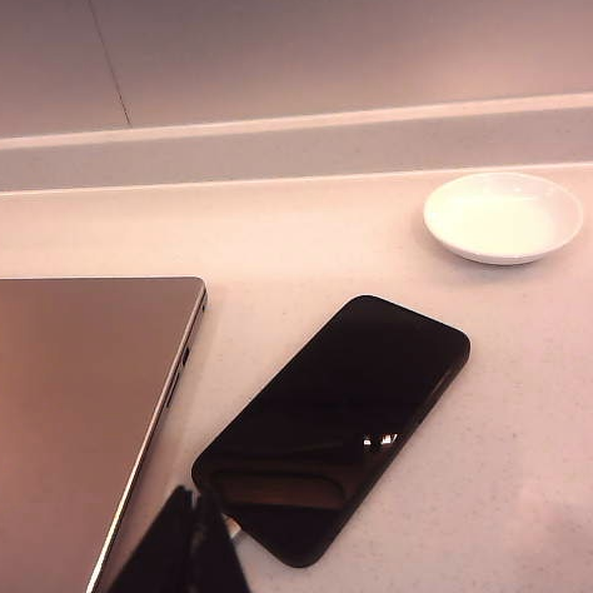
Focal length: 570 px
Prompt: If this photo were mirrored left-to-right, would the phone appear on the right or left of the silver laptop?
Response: left

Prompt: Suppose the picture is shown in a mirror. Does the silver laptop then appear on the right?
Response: yes

